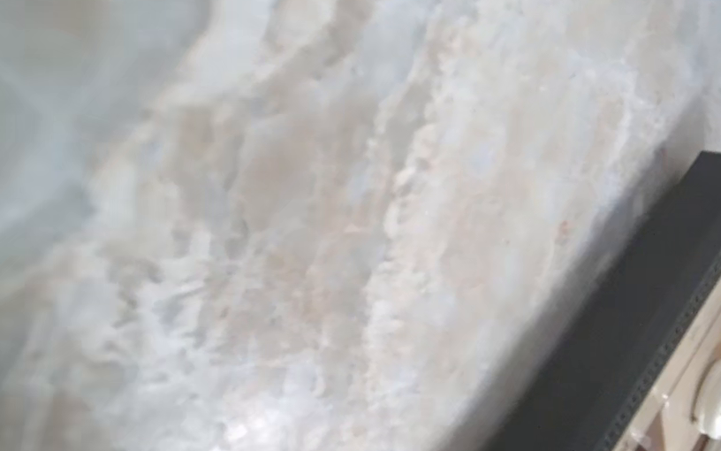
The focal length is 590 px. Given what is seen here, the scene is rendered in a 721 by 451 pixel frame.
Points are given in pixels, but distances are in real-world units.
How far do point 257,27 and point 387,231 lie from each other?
0.106 feet

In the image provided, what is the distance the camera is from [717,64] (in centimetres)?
15.5

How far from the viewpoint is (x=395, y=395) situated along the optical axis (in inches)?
3.73

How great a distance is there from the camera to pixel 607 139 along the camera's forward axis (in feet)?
0.414

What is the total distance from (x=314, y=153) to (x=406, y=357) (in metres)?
0.037

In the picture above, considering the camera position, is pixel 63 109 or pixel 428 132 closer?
pixel 63 109

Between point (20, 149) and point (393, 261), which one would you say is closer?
point (20, 149)

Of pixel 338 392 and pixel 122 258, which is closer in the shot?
pixel 122 258

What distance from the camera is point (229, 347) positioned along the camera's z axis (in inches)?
2.81

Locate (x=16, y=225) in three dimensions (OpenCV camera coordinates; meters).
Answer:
(-0.032, 0.000, 0.053)

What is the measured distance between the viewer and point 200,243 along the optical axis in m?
0.067

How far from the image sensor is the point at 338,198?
0.263 feet

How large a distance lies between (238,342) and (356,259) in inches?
0.82

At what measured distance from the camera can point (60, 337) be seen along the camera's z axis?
0.057 metres

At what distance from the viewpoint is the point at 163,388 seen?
0.216ft

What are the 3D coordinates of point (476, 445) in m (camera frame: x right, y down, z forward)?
(0.022, 0.041, 0.114)

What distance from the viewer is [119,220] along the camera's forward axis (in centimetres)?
6.0

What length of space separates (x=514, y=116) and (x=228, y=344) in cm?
6.0

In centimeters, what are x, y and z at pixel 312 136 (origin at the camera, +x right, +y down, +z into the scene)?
(-0.7, -1.0, 7.5)
